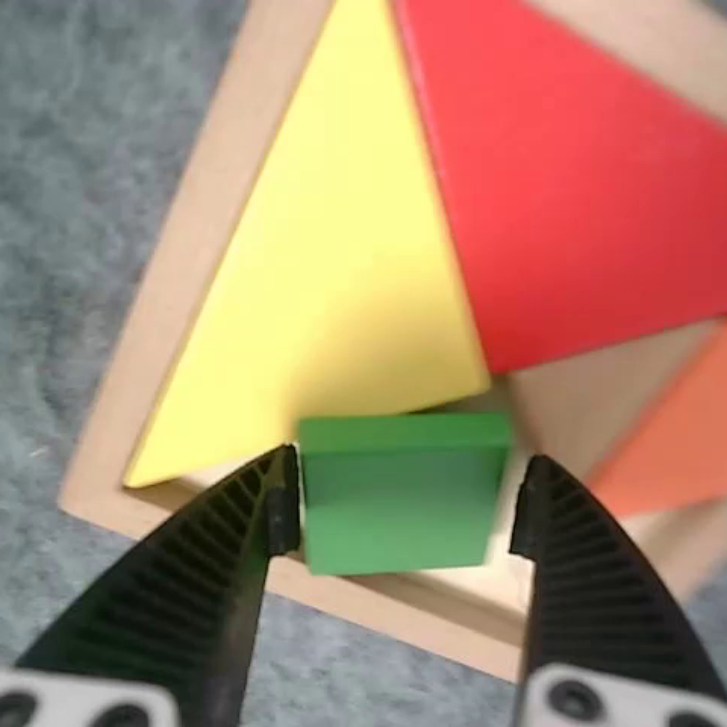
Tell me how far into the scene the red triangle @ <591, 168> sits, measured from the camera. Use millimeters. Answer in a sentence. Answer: In camera coordinates, the red triangle @ <591, 168> has a depth of 110 millimeters.
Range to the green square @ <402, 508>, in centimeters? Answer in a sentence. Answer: The camera is separated from the green square @ <402, 508> by 13.0 centimeters.
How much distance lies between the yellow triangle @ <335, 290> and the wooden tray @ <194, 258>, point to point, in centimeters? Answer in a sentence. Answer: Between the yellow triangle @ <335, 290> and the wooden tray @ <194, 258>, the distance is 2.4 centimeters.
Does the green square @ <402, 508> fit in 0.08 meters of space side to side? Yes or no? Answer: yes
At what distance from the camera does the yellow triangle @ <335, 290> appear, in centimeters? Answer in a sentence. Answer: The yellow triangle @ <335, 290> is at a depth of 11.8 centimeters.
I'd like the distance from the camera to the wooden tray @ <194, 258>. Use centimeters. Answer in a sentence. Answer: The z-distance from the camera to the wooden tray @ <194, 258> is 11.4 centimeters.
